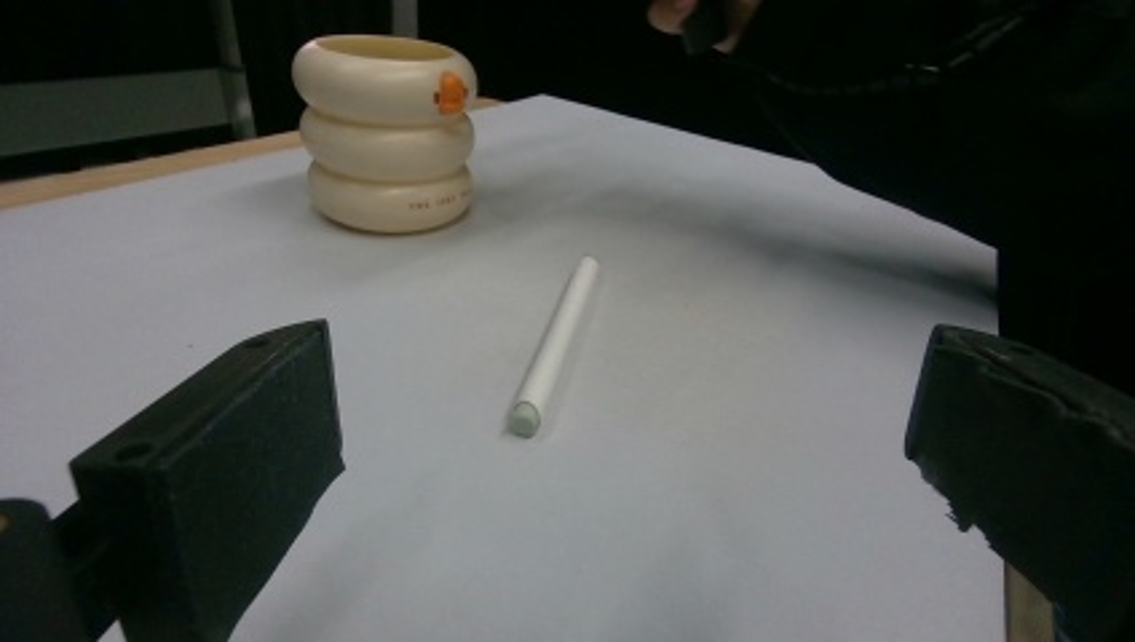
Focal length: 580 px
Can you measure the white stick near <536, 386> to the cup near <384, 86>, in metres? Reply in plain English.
Straight-line distance, the white stick near <536, 386> to the cup near <384, 86>: 0.186 metres.

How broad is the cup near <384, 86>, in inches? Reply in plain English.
The true width of the cup near <384, 86> is 3.8 inches.

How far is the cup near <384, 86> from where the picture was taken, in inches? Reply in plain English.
The estimated depth of the cup near <384, 86> from the camera is 12.0 inches.

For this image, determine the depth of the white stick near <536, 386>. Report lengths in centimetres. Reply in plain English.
Measured from the camera, the white stick near <536, 386> is 23.2 centimetres away.

